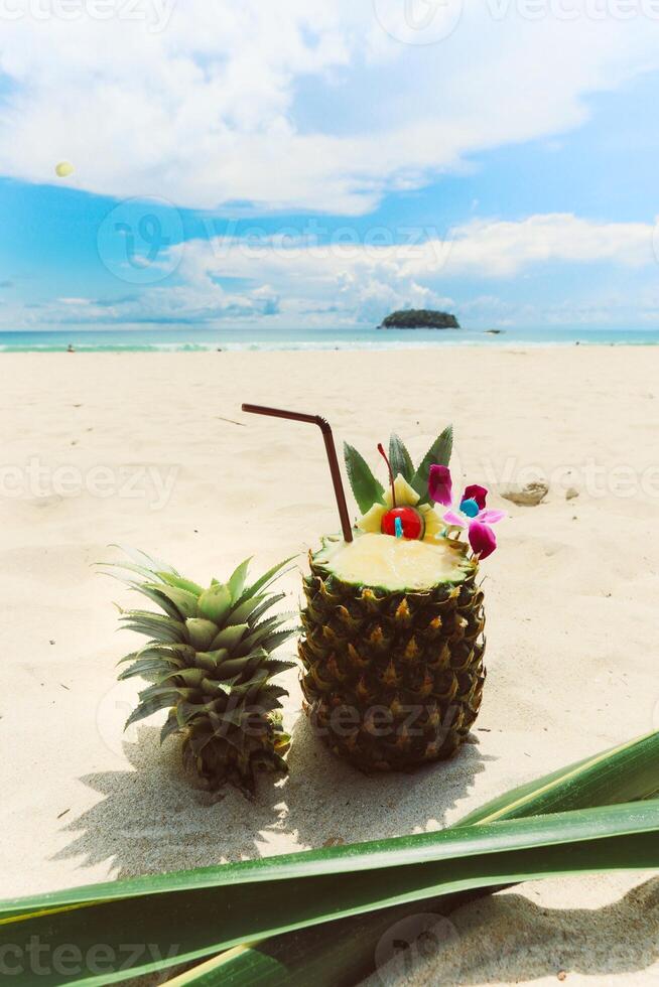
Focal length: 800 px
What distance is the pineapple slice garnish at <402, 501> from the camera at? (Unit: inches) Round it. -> I'd estimate 21 in.
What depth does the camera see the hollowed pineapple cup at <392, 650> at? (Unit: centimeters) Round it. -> It's roughly 47 cm from the lens.
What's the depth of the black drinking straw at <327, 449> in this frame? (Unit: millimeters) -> Looks like 484 mm.
